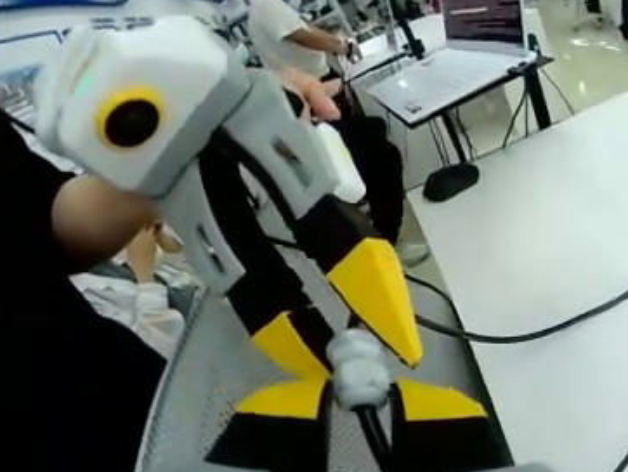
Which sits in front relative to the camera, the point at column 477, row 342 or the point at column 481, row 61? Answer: the point at column 477, row 342
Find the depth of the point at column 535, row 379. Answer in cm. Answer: 27.2 centimeters
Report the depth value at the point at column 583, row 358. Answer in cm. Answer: 25.4 centimeters
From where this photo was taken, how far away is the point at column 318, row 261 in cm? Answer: 13.8 centimeters
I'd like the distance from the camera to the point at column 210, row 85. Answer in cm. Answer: 13.2 centimeters
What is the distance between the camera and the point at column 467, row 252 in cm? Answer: 44.9 centimeters
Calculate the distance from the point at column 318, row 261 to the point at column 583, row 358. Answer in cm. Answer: 28.7 centimeters
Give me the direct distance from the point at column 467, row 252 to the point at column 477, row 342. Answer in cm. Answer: 14.6 centimeters
